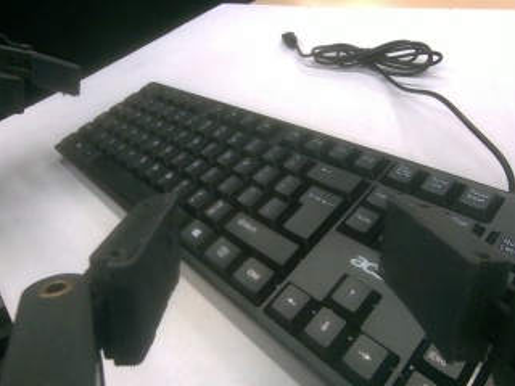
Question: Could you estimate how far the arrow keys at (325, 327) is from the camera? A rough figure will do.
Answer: 14cm

